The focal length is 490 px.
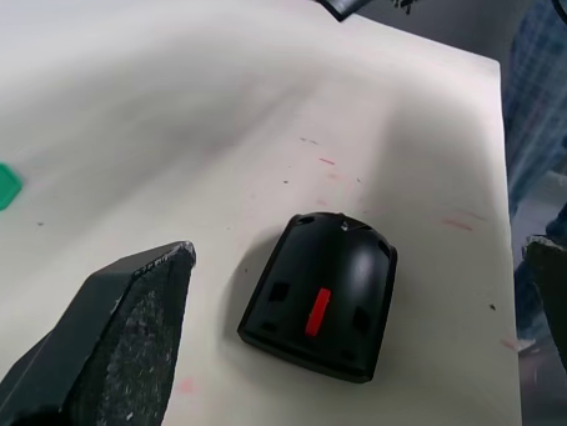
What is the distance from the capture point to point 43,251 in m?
0.226

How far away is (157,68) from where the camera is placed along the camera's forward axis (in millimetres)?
417

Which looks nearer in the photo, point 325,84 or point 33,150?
point 33,150

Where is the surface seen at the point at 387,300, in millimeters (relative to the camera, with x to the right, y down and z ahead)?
(46, 39, 216)

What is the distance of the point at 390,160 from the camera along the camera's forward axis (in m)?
0.364

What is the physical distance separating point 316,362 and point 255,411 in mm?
29

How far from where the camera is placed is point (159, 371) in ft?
0.275

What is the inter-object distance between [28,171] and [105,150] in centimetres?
4.6

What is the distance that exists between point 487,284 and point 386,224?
0.220 ft

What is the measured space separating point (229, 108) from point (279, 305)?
221 mm

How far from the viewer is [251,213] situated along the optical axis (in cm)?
28.0

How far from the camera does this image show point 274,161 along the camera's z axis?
1.081 feet

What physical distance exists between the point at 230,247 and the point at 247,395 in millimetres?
85

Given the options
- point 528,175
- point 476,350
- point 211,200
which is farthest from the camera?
point 528,175

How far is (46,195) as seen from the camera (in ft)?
0.850

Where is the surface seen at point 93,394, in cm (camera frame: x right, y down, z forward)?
(-2.3, 2.2, 6.2)

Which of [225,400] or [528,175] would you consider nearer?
[225,400]

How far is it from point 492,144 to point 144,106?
0.296 meters

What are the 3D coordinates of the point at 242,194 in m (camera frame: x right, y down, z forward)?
(-0.024, -0.011, 0.293)

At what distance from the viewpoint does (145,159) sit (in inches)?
11.95

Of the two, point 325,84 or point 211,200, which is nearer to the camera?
point 211,200

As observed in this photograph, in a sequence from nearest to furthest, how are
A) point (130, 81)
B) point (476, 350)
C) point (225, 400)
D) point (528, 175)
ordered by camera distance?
1. point (225, 400)
2. point (476, 350)
3. point (130, 81)
4. point (528, 175)

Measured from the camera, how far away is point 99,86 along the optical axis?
37.1cm
